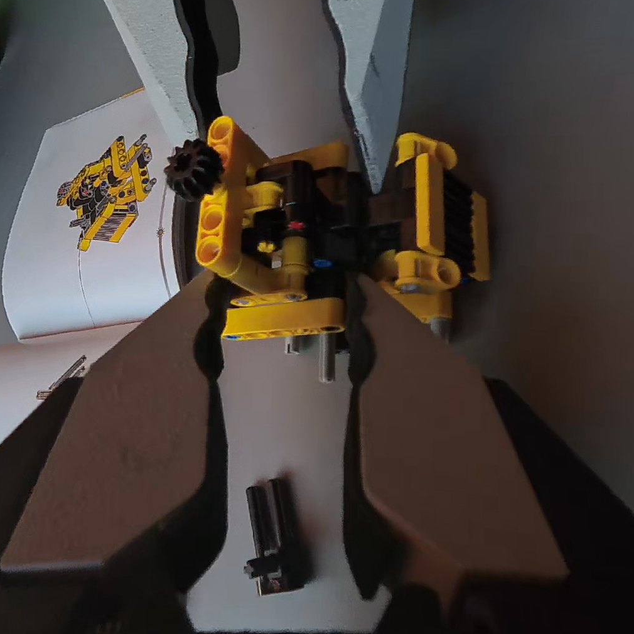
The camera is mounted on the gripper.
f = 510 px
Between the spot at (8, 204) and the grey tabletop located at (632, 437), the nearer to the camera turns out to be the grey tabletop located at (632, 437).
The picture puts the spot at (439, 248) at a depth of 12.4 centimeters.
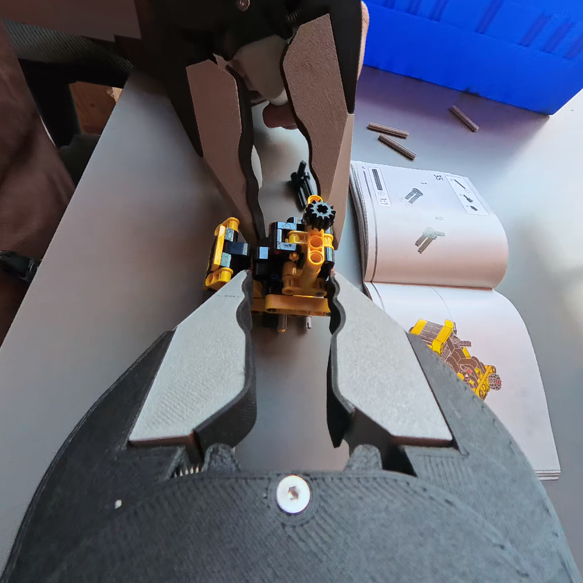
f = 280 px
Between the open instruction booklet located at (428, 256) and the blue bin located at (501, 20), the nearer to the camera turns out to be the open instruction booklet.
The picture puts the spot at (377, 171) at a depth of 23.8 centimeters.
